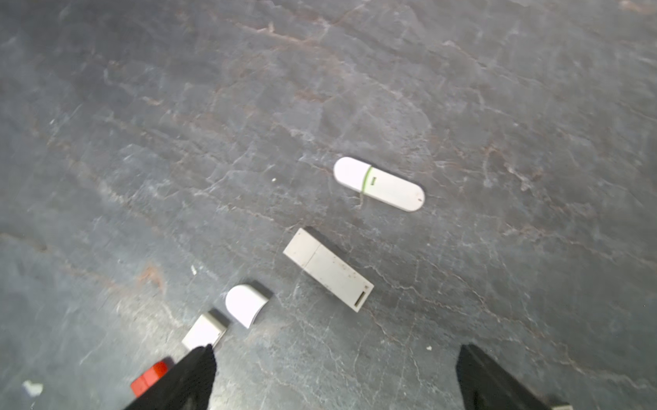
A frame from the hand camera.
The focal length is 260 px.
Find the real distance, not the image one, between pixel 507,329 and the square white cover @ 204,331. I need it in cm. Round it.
Best guess: 18 cm.
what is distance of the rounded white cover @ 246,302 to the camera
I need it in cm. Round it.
Somewhere near 15 cm.
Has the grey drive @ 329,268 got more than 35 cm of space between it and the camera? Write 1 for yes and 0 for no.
0
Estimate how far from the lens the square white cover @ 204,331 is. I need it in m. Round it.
Approximately 0.15 m.
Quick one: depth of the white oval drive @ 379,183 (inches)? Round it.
Depth: 7 in.
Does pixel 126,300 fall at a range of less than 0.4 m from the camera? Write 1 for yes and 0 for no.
1
